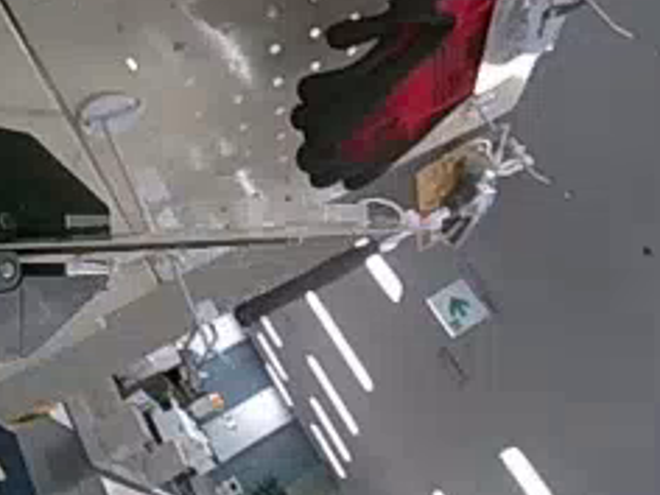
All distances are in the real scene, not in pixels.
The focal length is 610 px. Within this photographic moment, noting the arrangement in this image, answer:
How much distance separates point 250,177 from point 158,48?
16.0 centimetres

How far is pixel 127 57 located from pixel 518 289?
2392 millimetres

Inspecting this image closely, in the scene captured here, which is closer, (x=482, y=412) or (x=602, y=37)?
(x=602, y=37)

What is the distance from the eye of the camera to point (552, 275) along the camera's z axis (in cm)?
228.6

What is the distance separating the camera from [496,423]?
10.372 feet

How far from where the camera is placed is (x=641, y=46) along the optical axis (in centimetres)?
155.7

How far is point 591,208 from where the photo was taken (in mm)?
1958

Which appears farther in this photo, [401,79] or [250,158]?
[250,158]

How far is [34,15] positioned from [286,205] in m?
0.291

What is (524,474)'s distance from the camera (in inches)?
120.40

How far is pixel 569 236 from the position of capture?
211.3cm

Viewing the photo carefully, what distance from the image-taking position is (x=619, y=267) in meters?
1.949

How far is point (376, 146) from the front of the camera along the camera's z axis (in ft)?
1.212

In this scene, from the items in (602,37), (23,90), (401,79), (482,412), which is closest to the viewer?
(23,90)

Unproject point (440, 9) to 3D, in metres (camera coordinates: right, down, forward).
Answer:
(0.059, -0.128, 0.324)

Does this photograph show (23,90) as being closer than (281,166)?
Yes

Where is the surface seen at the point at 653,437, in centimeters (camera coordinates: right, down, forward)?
(116.5, 68.8, 212.1)

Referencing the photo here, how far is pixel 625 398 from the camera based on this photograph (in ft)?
7.138

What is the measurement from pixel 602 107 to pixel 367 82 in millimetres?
1657

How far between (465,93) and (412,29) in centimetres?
8.4

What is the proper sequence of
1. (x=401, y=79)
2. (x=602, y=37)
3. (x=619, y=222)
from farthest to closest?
1. (x=619, y=222)
2. (x=602, y=37)
3. (x=401, y=79)

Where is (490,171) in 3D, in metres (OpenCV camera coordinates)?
(0.139, -0.065, 0.518)

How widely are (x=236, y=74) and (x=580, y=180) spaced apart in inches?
71.46
